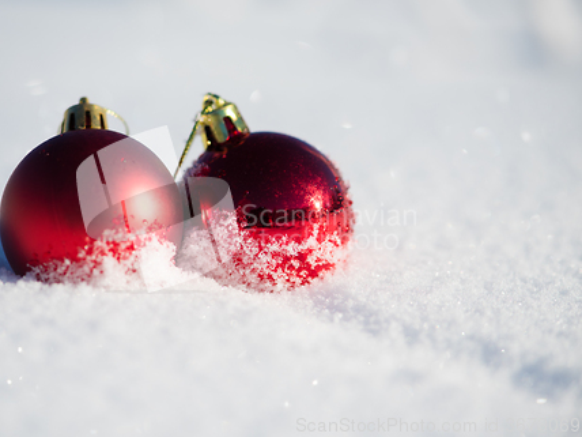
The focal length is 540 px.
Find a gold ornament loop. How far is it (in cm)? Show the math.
Location: (214, 124)
Endpoints: (174, 176), (234, 104)
Size in pixels = √((234 − 174)² + (176 − 104)²) = 94 px
Actual size ≈ 3.1 cm
Distance = focal length × actual size ÷ size in pixels = 540 × 3.1 ÷ 94 = 17.8 cm
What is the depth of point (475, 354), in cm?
13.8
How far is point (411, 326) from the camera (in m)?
0.147
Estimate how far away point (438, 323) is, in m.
0.149
